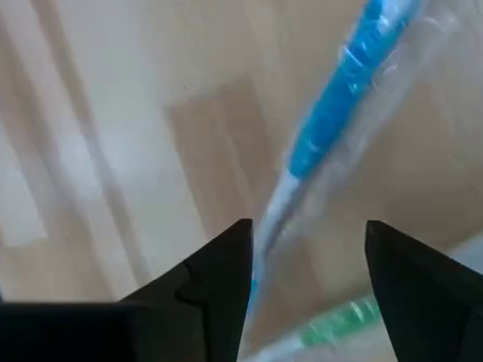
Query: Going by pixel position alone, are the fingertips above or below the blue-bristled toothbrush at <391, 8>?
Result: The fingertips appear below the blue-bristled toothbrush at <391, 8> in the picture.
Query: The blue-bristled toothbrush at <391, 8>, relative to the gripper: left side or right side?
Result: I'd say right.
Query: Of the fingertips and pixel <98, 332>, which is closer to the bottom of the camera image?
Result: Pixel <98, 332> is nearer the bottom of the camera image than the fingertips.
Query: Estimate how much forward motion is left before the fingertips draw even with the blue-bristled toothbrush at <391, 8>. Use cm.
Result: It's 1.3 centimeters.
